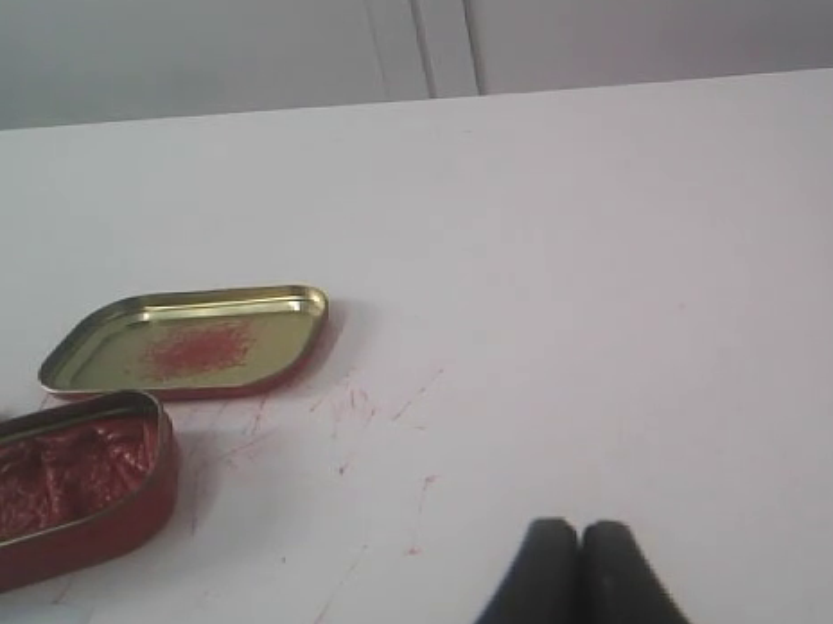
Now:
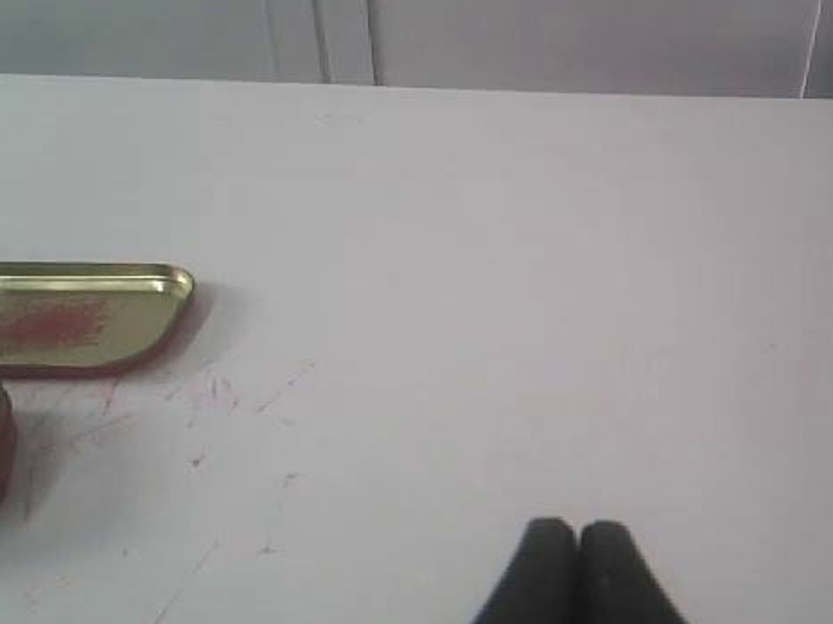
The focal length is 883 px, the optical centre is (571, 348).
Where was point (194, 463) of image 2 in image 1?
[339, 471]
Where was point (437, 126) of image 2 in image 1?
[541, 128]
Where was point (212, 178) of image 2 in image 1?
[335, 199]
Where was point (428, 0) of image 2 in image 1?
[524, 5]
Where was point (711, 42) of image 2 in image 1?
[814, 13]
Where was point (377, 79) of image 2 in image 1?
[481, 89]
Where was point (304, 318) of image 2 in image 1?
[429, 327]
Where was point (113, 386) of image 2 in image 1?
[261, 403]
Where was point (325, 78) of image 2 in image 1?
[432, 93]
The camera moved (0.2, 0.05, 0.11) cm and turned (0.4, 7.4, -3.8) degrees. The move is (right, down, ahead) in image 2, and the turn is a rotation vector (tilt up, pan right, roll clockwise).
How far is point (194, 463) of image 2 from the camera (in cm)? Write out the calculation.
In image 1: (339, 471)
Lens distortion: small
Corrected for the turn = (339, 471) rotated by (-0.4, -7.4, 3.8) degrees = (203, 463)
Parallax in x = 203 - 194 = 9 px, too small to triangulate
Estimated depth: about 36.2 cm
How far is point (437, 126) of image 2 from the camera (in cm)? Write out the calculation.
In image 1: (541, 128)
Lens distortion: small
Corrected for the turn = (541, 128) rotated by (-0.4, -7.4, 3.8) degrees = (441, 127)
Parallax in x = 441 - 437 = 4 px, too small to triangulate
Estimated depth: about 65.1 cm
